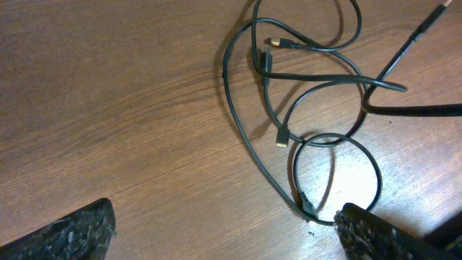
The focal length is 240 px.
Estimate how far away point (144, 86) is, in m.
0.284
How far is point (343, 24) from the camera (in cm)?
36.6
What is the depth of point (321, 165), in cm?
32.6
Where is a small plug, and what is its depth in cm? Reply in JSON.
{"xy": [283, 131], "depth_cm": 31.5}
